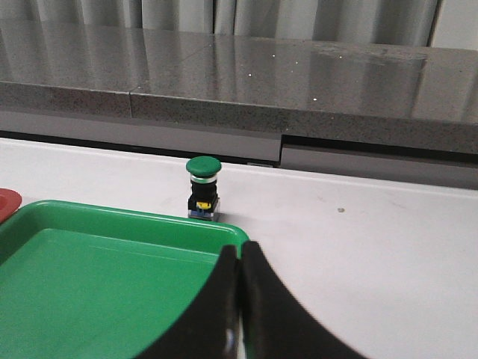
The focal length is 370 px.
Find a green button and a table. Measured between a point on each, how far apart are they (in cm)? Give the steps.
Green button: pixel (203, 188), depth ≈ 39.3 cm
Table: pixel (373, 247), depth ≈ 40.1 cm
Offset across the image ≈ 19.5 cm
Depth offset = 40.1 - 39.3 = 0.8 cm
Total distance = √(offset across the image² + depth offset²) = √(19.5² + 0.8²) = 19.5 cm
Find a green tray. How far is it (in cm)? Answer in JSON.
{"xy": [98, 277], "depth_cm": 34.6}
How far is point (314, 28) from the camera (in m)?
1.067
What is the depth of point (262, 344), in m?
0.064
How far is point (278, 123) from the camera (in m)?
0.511
